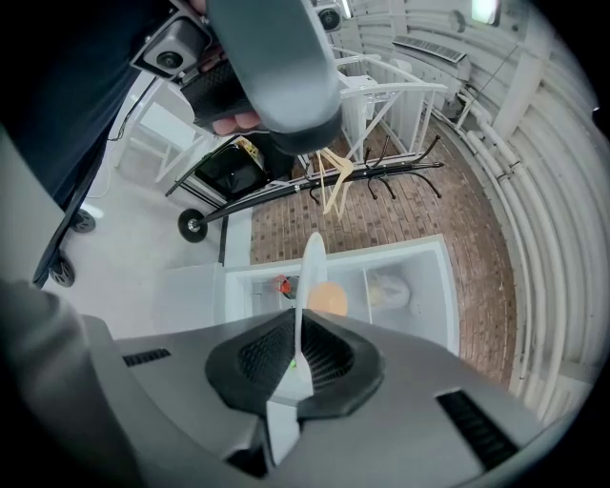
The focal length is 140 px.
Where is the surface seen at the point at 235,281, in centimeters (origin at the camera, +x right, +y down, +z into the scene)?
(-29.1, 17.3, 56.5)

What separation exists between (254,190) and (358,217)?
0.839m

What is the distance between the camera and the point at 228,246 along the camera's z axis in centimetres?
128.7

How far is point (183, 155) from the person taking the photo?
652mm

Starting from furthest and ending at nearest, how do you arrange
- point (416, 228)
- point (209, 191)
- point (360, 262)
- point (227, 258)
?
1. point (227, 258)
2. point (209, 191)
3. point (416, 228)
4. point (360, 262)

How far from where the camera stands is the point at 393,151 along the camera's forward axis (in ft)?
3.611

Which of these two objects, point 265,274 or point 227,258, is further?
point 227,258

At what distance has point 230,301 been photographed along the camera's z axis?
53.3 cm

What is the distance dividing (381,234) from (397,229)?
0.130 meters

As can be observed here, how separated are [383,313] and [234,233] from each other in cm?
135.1

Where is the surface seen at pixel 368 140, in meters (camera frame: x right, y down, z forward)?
(0.652, -1.028, 1.235)

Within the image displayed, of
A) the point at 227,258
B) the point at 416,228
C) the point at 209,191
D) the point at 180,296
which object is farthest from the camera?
the point at 227,258

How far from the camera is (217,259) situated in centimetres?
123.1

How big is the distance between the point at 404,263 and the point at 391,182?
2.633ft

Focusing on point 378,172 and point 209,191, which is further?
point 209,191

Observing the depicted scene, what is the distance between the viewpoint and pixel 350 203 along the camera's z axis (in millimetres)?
1104

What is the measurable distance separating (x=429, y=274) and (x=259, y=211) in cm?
134.4

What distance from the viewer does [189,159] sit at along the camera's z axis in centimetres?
69.5

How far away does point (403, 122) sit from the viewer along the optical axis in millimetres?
863

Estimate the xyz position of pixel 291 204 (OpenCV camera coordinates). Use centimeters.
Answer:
(-12.1, -32.5, 126.2)

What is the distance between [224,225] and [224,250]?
0.845ft

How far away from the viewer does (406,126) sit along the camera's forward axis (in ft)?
2.794
